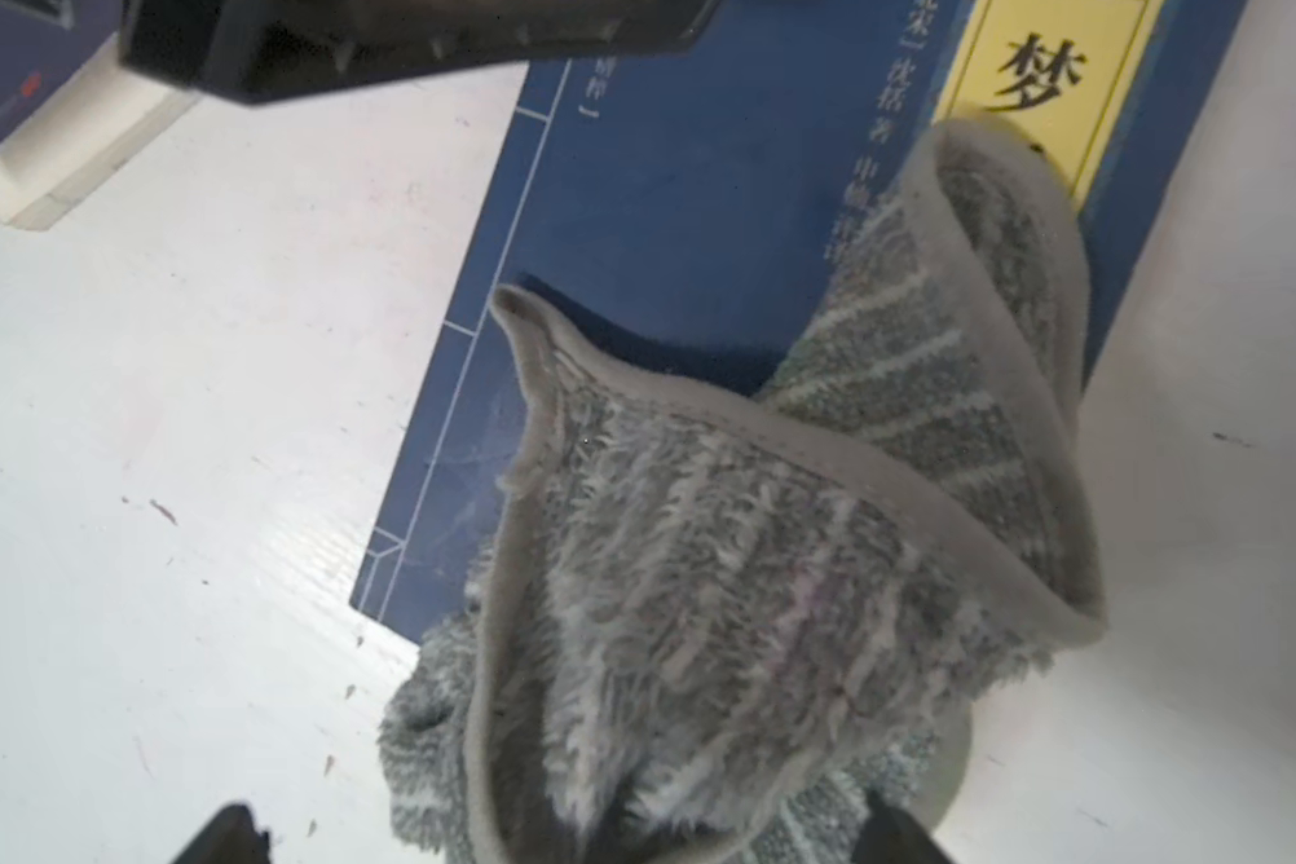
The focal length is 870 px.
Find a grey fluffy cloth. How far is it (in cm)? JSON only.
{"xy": [772, 573], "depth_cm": 14.0}
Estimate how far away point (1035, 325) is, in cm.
15.5
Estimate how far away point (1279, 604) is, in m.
0.159
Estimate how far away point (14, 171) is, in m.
0.241
